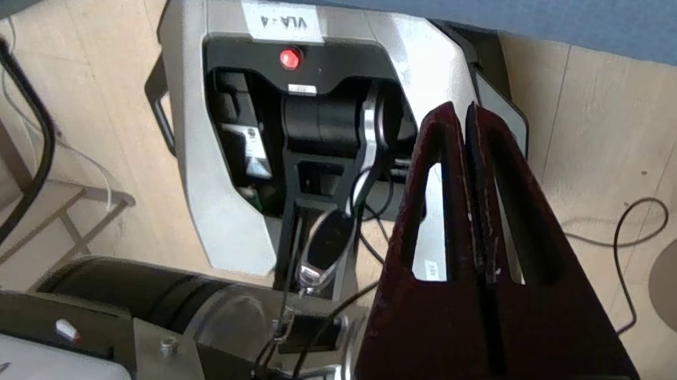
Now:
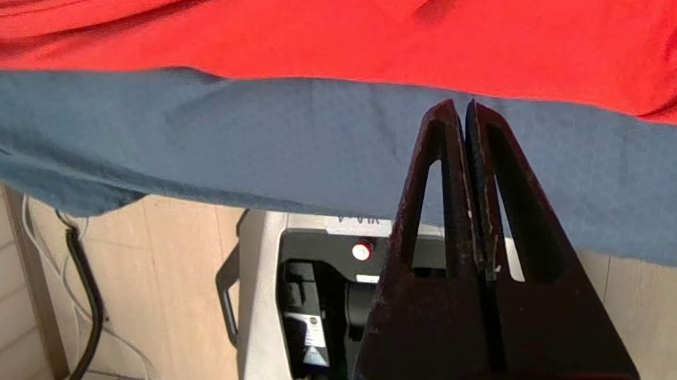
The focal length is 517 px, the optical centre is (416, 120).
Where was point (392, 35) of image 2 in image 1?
out of view
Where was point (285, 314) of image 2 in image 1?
[221, 125]
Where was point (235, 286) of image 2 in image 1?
[166, 96]
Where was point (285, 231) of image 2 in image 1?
[207, 36]
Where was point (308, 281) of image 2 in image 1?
[241, 92]
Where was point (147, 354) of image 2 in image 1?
[106, 166]
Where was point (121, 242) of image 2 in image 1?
[56, 56]
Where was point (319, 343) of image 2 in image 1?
[259, 154]
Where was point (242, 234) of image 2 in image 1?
[163, 39]
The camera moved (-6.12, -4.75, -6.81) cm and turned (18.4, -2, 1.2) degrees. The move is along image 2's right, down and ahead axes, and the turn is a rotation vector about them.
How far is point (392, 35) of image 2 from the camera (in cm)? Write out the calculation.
Same point in image 1: out of view, so can't triangulate
Estimated depth ≈ 26.5 cm
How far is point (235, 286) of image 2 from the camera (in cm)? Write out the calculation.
Same point in image 1: (166, 96)
Lens distortion: small
With the camera's turn undone = (166, 96) rotated by (-18.4, 2, -1.2) degrees = (180, 270)
Parallax in x = 180 − 235 = -55 px
Pixels from centre = 180 − 416 = -236 px
Depth = (focal length × move right − pixels from centre × move ahead) ÷ parallax = (517 × (-6.12) − (-236) × (-6.81)) ÷ (-55) = (-3164.04 − 1607.16) ÷ (-55) = -4771.2 ÷ (-55) = 86.7 cm
